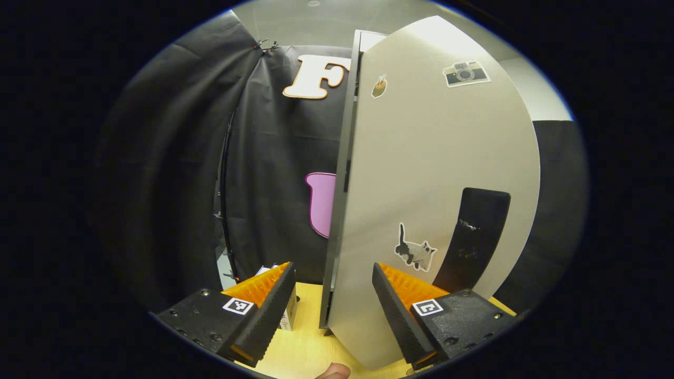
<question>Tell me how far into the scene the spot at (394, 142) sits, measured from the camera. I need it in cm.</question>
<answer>17.7 cm</answer>
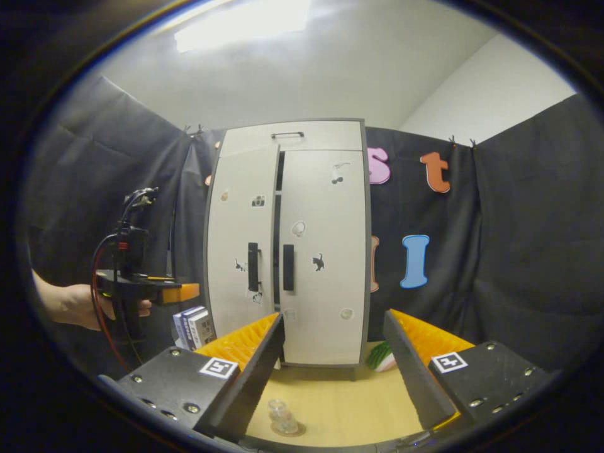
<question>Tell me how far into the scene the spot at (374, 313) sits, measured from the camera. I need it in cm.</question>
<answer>87.3 cm</answer>
